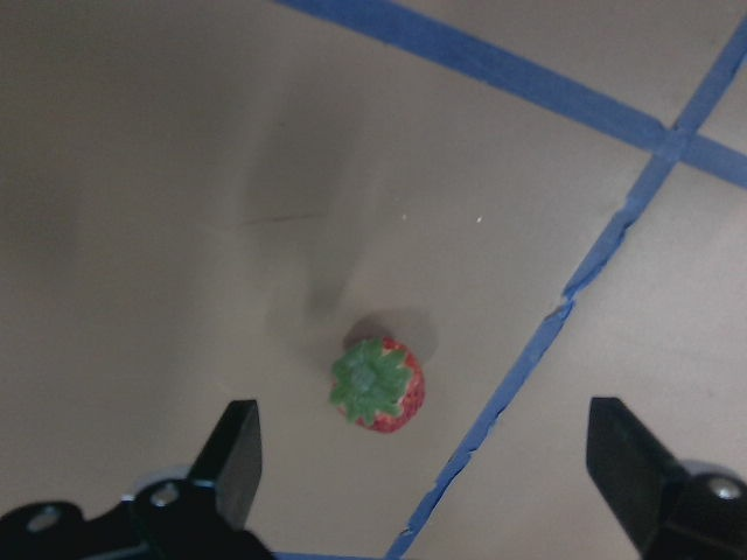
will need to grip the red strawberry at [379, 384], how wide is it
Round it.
Around 3 centimetres
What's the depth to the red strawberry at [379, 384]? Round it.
Around 17 centimetres
